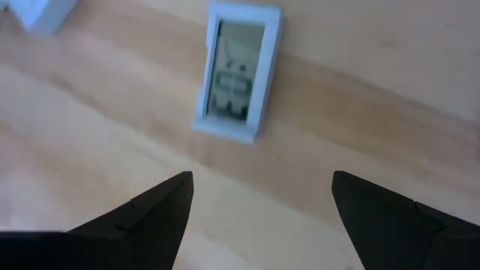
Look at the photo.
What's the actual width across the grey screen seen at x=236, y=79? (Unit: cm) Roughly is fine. Roughly 2 cm.
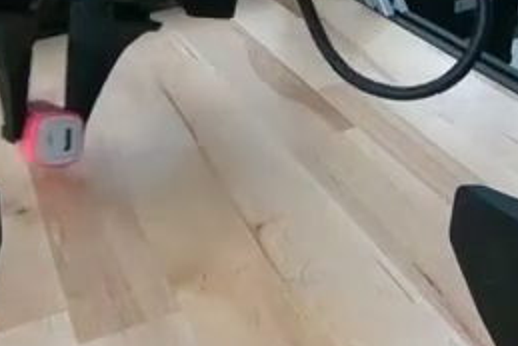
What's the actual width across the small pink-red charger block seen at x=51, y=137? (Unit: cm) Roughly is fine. Roughly 3 cm.
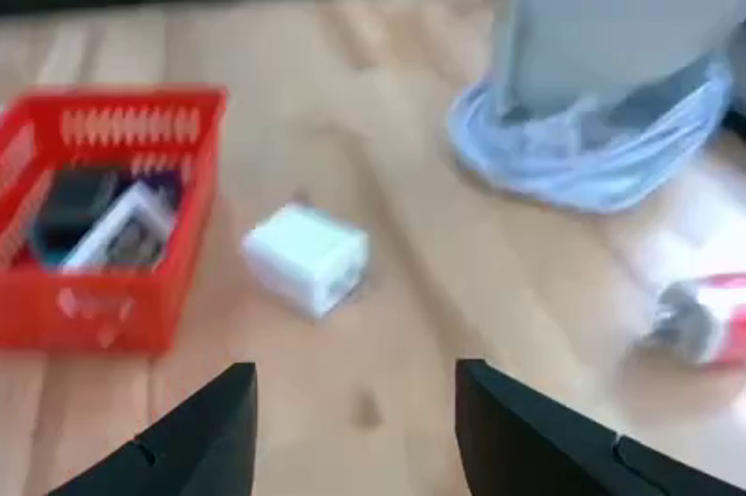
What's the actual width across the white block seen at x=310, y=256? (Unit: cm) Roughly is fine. Roughly 5 cm.
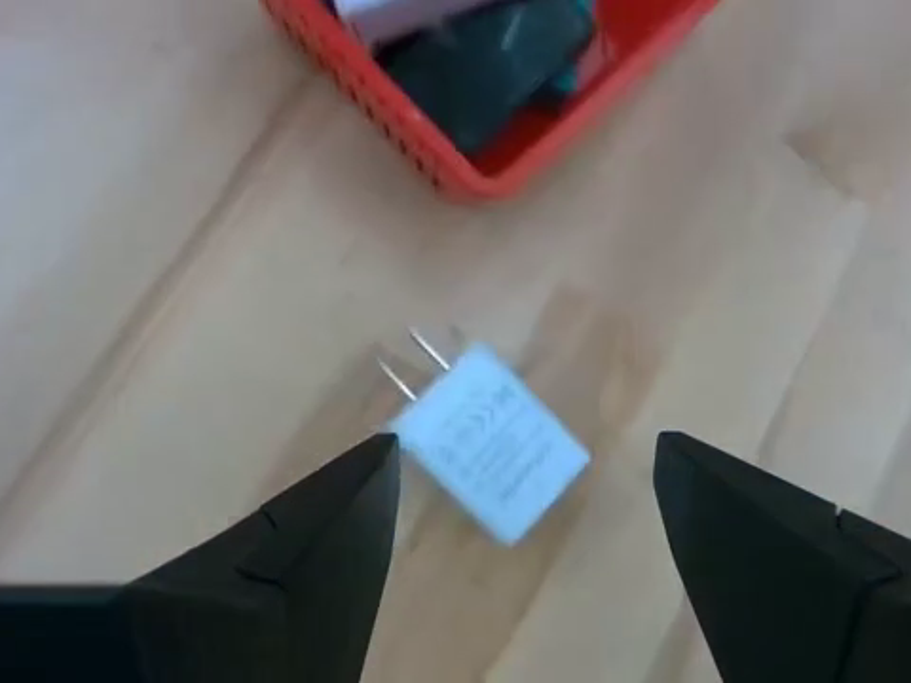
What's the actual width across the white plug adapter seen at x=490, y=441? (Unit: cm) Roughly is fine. Roughly 5 cm.
